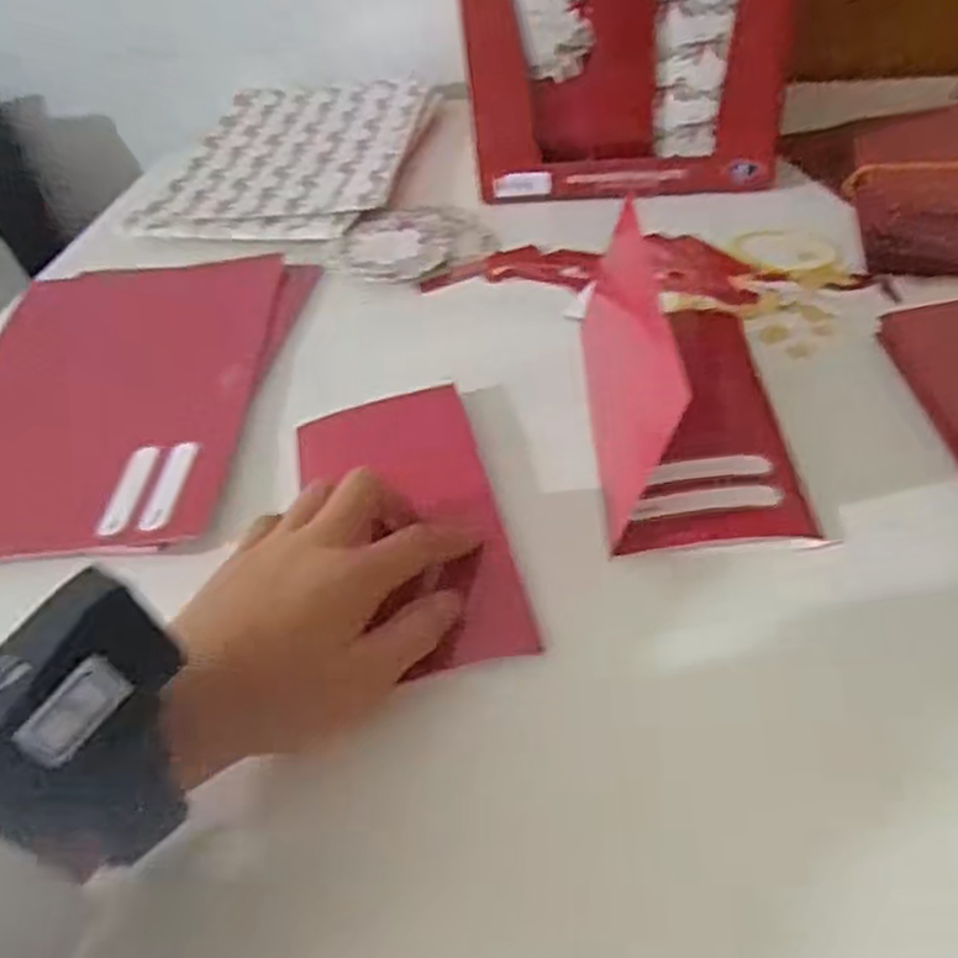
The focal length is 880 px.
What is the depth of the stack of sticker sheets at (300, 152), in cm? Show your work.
Edges: (125, 226), (437, 97)
Actual span ≈ 26.7 cm
Span in pixels = √((437 − 125)² + (226 − 97)²) = 338 px
Distance = focal length × actual span ÷ span in pixels = 880 × 26.7 ÷ 338 = 69.5 cm
